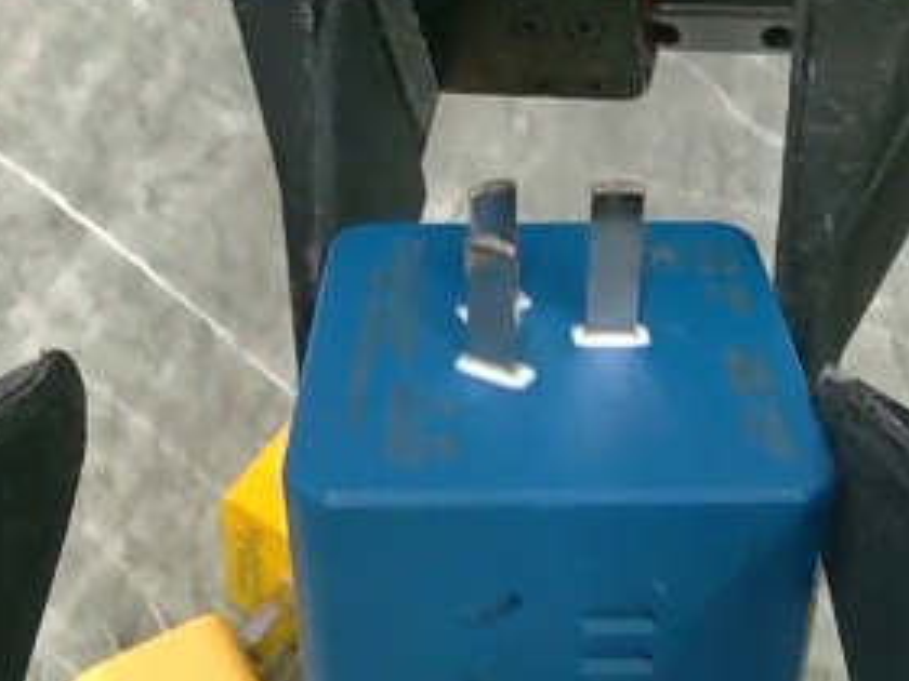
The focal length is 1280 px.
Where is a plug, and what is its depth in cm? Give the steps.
Position in the image: (566, 475)
Endpoints: (290, 510), (826, 510)
Span in pixels = 826 - 290 = 536 px
True span ≈ 5.6 cm
Depth = focal length × true span / span in pixels = 1280 × 5.6 / 536 = 13.4 cm
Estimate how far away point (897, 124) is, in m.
0.170
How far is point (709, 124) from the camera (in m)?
0.507
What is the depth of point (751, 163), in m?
0.497
